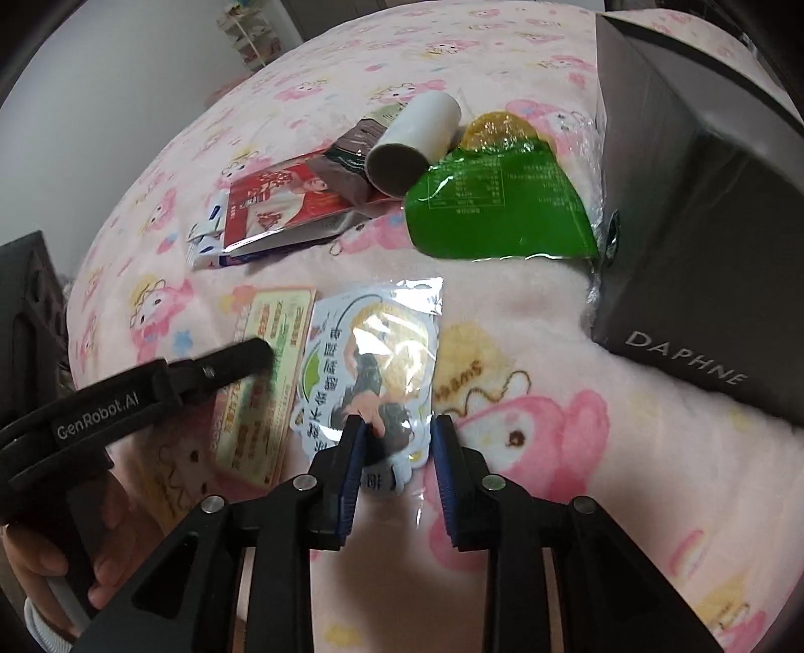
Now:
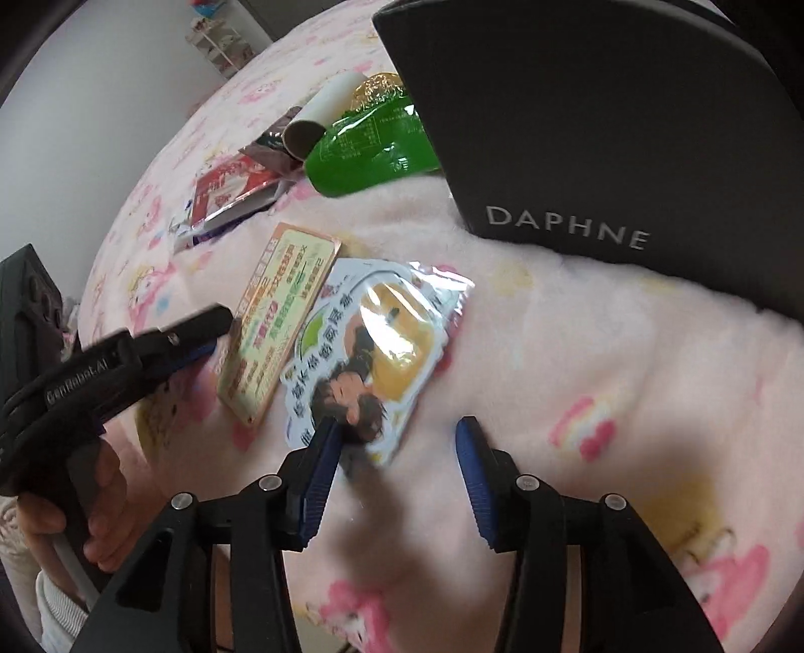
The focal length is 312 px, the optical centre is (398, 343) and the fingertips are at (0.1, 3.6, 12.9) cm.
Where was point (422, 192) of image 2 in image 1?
[553, 283]
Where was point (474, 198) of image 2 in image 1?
[626, 320]
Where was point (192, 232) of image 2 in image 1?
[223, 251]
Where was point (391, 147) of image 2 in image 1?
[514, 213]
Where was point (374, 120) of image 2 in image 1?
[500, 172]
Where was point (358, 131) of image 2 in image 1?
[480, 182]
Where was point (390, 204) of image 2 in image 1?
[518, 291]
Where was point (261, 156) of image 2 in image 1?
[332, 176]
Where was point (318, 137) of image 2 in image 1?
[419, 171]
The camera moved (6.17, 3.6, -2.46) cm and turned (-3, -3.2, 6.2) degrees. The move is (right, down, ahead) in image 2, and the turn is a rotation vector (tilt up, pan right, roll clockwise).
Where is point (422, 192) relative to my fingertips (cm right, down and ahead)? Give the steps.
In image 1: (553, 283)
Lens distortion: too large to triangulate
Depth by eye ≈ 15.0 cm
Right of the camera ≈ 1.2 cm
Down from the camera ≈ -7.9 cm
From the fingertips = (right, down, depth) - fingertips = (1.2, -7.9, 15.0) - (0.1, 3.6, 12.9) = (1.1, -11.5, 2.1) cm
Between the fingers? no
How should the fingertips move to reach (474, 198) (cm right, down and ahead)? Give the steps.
In image 1: (626, 320)
Lens distortion: too large to triangulate
Depth by eye ≈ 11.2 cm
Right of the camera ≈ 3.0 cm
Down from the camera ≈ -5.8 cm
From the fingertips = (right, down, depth) - fingertips = (3.0, -5.8, 11.2) - (0.1, 3.6, 12.9) = (2.9, -9.4, -1.7) cm
Between the fingers? no
